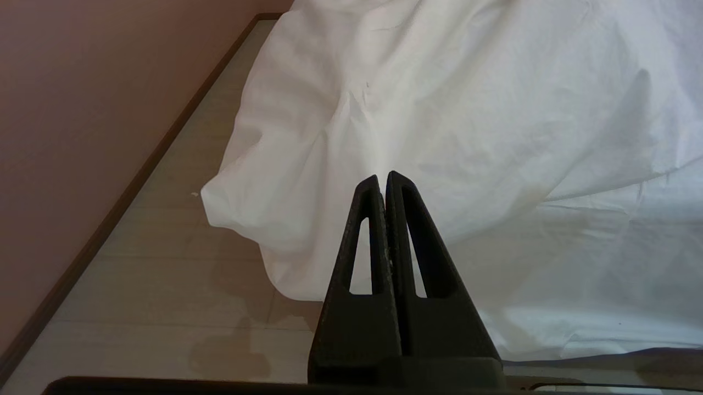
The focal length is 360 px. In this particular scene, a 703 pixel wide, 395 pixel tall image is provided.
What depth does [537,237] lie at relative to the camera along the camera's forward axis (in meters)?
0.40

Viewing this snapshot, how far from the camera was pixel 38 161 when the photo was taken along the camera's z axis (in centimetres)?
87.3

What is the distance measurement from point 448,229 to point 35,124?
104.6cm

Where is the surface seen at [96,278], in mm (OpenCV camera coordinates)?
(-700, 207, 981)

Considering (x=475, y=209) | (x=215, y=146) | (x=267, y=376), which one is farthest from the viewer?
(x=215, y=146)

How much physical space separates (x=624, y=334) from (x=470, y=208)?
1.217 ft

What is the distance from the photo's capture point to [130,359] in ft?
2.70

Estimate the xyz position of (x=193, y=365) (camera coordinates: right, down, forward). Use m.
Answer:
(-0.355, 0.367, 0.804)

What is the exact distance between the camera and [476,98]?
292 millimetres

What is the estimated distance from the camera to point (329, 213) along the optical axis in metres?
0.28

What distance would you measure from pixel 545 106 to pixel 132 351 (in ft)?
3.16

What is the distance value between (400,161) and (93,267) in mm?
1082

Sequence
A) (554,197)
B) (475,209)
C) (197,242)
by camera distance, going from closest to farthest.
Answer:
(475,209)
(554,197)
(197,242)

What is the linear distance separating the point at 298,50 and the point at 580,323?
0.50 m

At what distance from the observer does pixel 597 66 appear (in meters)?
0.32

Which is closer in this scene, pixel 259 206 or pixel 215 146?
pixel 259 206

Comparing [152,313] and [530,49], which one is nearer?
[530,49]

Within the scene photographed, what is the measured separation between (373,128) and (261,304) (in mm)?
745

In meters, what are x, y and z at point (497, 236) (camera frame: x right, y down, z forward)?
(0.166, 0.038, 0.404)

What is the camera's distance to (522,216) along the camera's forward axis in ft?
1.26

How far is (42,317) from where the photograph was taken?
2.891 ft

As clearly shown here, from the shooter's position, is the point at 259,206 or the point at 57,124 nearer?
the point at 259,206

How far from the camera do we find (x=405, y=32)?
1.059 ft
